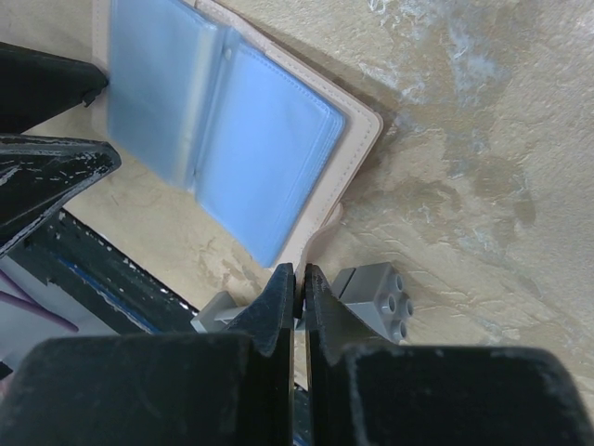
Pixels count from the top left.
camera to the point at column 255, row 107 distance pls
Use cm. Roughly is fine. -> 16 centimeters
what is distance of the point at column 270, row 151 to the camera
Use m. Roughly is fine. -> 0.17 meters
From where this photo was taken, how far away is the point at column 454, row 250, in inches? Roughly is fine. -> 7 inches
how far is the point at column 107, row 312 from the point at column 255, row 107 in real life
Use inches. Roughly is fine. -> 11 inches
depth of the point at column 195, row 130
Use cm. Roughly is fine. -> 18 centimeters
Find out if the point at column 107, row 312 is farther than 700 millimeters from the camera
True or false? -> false
